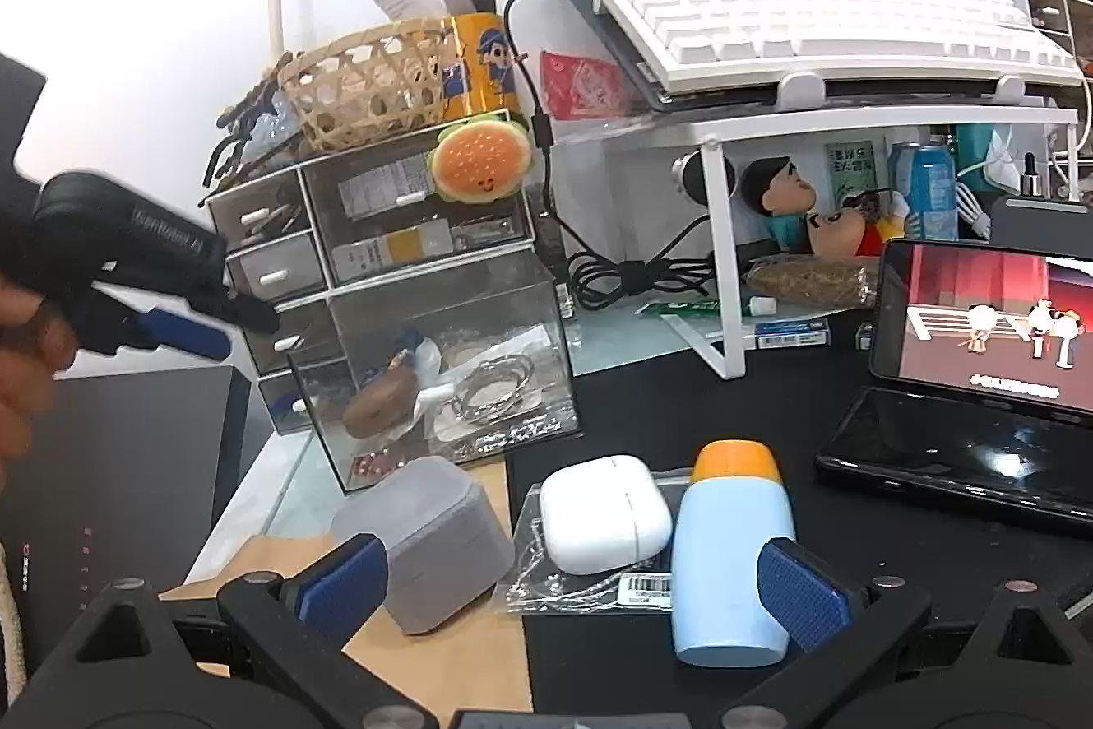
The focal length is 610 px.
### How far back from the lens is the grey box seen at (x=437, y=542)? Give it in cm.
19.5 centimetres

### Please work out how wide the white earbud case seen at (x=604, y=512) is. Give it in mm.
44 millimetres

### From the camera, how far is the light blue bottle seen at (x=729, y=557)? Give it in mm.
177 millimetres

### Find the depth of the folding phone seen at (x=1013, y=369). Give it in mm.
227 millimetres

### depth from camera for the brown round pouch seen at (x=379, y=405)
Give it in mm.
296 millimetres

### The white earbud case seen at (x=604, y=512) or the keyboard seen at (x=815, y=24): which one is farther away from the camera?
the keyboard

